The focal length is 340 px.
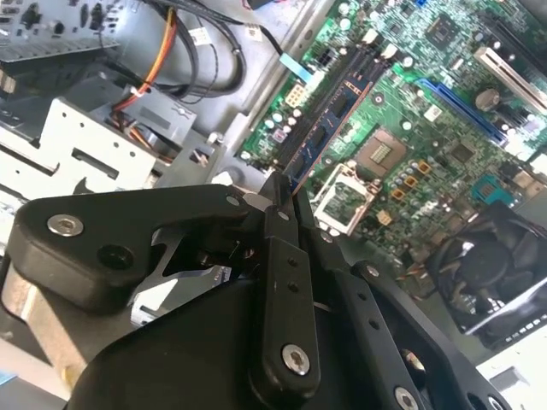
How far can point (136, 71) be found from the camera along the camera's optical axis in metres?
0.320

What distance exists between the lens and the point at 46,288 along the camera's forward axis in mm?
66

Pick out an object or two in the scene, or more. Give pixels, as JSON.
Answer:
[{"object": "ram", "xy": [332, 120]}]

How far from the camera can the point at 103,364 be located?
2.09 inches

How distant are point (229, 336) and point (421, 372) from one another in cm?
5.4

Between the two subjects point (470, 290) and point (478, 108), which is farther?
point (478, 108)

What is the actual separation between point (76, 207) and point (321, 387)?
65mm

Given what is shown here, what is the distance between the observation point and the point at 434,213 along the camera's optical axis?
14.70 inches

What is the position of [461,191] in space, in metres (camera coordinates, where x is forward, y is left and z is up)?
(0.360, -0.202, 0.014)

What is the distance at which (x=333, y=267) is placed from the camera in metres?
0.105

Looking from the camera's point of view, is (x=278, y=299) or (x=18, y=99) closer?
(x=278, y=299)

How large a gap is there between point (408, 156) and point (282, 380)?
0.326 meters

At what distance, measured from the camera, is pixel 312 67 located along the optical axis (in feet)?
0.985

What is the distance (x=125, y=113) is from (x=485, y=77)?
1.056 feet

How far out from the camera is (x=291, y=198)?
0.468 ft

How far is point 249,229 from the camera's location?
0.113 metres

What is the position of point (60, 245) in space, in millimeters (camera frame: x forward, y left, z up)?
(65, 41, -8)

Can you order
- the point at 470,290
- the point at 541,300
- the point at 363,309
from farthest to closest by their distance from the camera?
1. the point at 470,290
2. the point at 541,300
3. the point at 363,309
